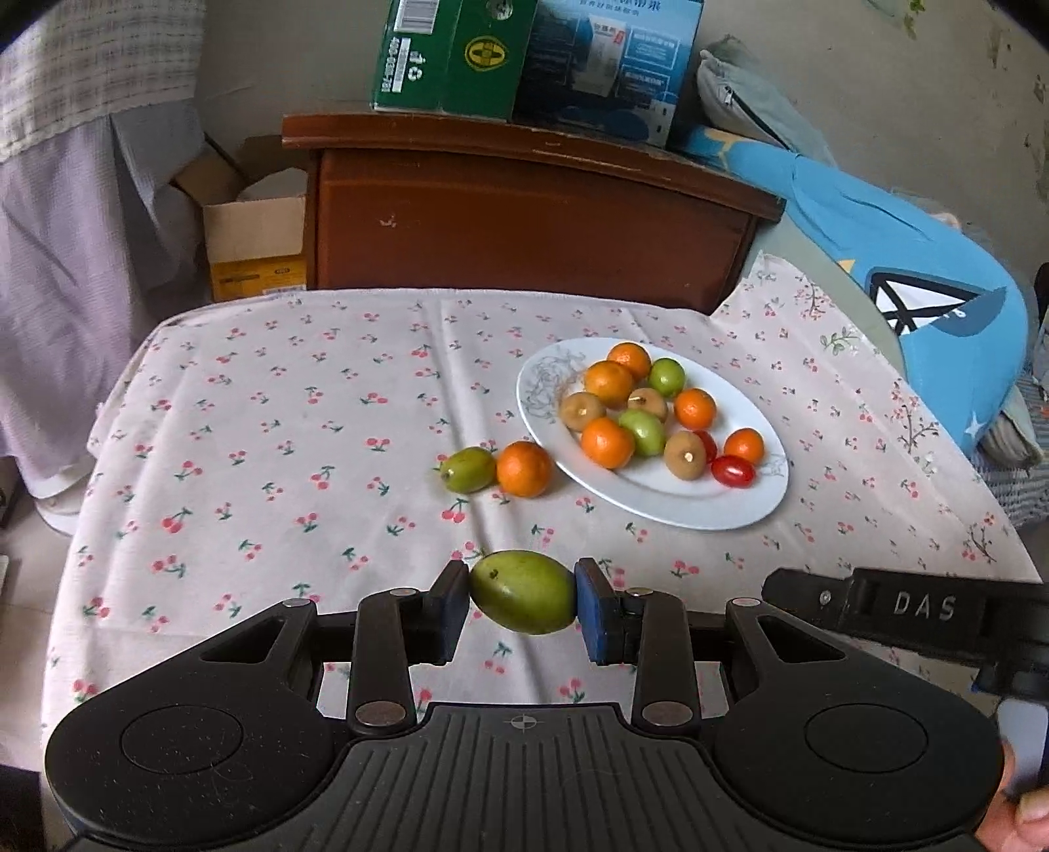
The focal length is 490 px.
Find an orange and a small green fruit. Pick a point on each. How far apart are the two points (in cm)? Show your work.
Orange: pixel (522, 469), depth ≈ 26.3 cm
Small green fruit: pixel (467, 469), depth ≈ 26.1 cm
Gap across the image ≈ 2.9 cm
Depth gap = 26.3 − 26.1 = 0.2 cm
Total distance = √(gap across the image² + depth gap²) = √(2.9² + 0.2²) = 2.9 cm
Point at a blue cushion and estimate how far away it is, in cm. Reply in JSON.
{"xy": [918, 281], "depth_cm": 29.4}
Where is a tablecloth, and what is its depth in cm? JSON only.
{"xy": [275, 459], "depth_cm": 25.8}
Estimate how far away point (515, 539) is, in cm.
25.3
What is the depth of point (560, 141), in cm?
34.8
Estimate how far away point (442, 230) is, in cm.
40.0
